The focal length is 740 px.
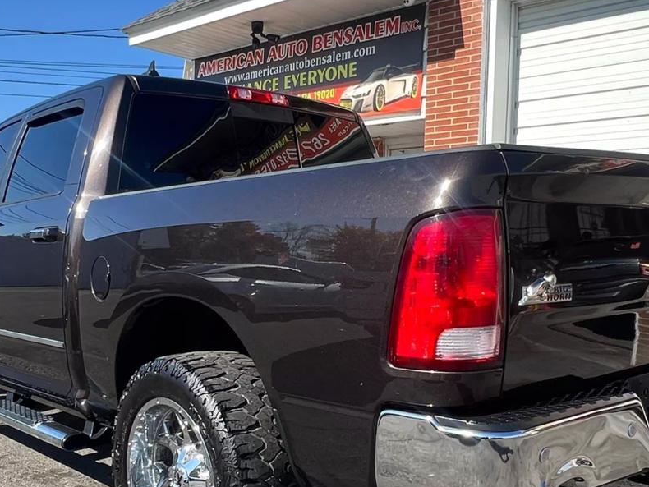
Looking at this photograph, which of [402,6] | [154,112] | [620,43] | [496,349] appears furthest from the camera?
[402,6]

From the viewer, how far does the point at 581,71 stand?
6.81 m

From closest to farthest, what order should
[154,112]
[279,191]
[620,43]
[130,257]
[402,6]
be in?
[279,191] < [130,257] < [154,112] < [620,43] < [402,6]

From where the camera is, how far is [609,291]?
2.30m

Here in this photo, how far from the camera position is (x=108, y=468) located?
4255mm

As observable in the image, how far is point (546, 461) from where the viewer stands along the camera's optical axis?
6.37 feet

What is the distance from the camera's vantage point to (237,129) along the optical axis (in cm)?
376

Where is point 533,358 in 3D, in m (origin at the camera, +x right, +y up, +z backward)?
(0.60, -0.33, -2.11)

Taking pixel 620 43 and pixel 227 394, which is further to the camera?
pixel 620 43

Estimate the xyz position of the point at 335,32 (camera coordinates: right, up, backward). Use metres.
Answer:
(0.13, 2.47, -8.80)

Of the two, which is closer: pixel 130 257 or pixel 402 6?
pixel 130 257

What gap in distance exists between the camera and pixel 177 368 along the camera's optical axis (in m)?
2.63

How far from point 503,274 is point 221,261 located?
1.01 metres

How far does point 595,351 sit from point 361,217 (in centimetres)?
86

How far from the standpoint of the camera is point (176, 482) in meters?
2.75

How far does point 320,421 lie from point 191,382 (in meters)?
0.54

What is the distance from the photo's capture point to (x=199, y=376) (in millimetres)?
2527

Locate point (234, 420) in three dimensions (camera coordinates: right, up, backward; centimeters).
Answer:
(-30, -58, -241)

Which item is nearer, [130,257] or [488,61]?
[130,257]

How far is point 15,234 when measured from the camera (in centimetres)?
382

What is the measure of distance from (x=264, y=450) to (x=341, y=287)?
2.13ft

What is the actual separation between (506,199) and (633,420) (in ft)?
2.61

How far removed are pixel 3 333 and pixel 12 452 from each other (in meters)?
1.17
